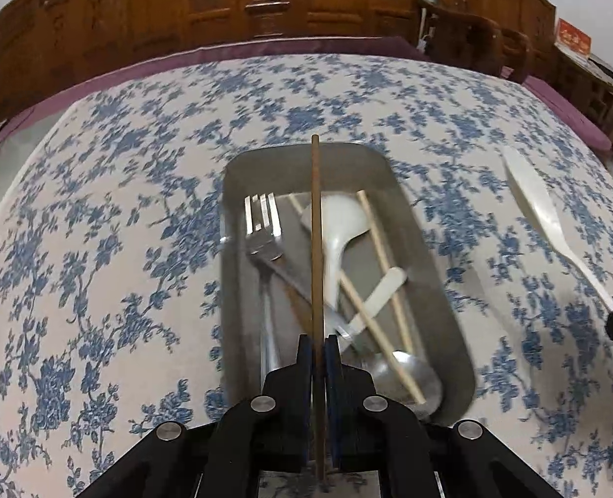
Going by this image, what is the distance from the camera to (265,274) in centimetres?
21.8

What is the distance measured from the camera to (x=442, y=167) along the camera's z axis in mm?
303

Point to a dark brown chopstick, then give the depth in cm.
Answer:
[316, 228], 15.5 cm

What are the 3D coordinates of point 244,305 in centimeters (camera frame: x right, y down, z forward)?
(-4.2, 3.8, 20.3)

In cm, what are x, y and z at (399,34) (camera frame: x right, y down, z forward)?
(36.3, -87.9, 96.7)

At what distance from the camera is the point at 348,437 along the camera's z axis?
2.60 inches

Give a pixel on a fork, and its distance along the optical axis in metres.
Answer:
[262, 224], 0.231 metres

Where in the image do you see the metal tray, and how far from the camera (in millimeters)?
(421, 282), 187 millimeters

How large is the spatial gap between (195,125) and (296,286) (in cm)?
26.7

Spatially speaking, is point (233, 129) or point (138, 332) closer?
point (138, 332)

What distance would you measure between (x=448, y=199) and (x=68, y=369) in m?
0.369

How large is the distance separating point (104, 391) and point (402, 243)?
0.242 metres

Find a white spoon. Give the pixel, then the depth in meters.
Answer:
(341, 228), 0.216 meters

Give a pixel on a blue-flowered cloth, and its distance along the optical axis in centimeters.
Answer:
(96, 228), 25.0 centimeters

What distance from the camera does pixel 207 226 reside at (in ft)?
0.815

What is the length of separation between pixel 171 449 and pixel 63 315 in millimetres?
222

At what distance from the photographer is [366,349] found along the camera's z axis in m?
0.179

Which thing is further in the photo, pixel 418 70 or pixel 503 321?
pixel 418 70

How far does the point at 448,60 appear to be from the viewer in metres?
0.762

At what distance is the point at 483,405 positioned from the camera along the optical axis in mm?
161

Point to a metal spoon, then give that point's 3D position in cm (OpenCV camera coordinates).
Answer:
(411, 377), at (6.3, 7.7, 16.4)

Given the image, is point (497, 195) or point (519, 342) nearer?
point (519, 342)

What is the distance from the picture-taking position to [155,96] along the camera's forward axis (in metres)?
0.418
